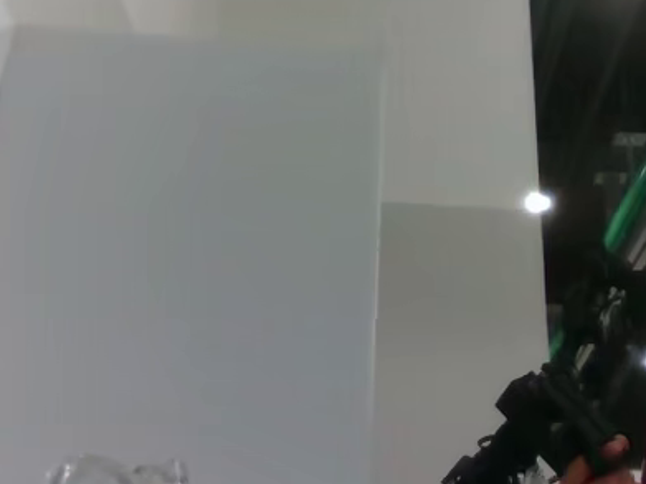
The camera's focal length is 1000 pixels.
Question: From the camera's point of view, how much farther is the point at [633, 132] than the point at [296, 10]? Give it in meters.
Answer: 2.51m

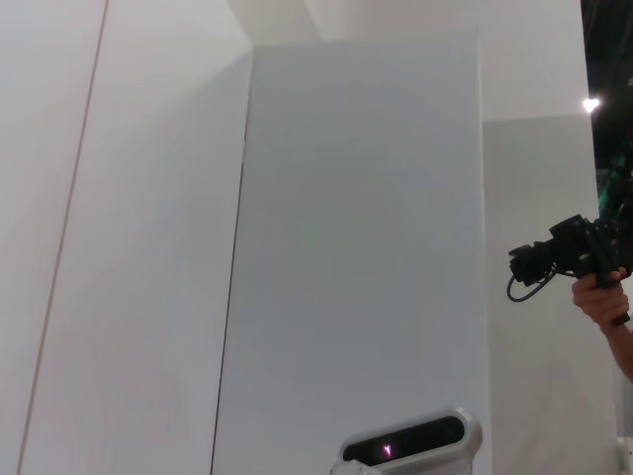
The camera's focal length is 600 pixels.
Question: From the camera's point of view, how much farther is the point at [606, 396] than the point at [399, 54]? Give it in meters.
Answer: 0.66m

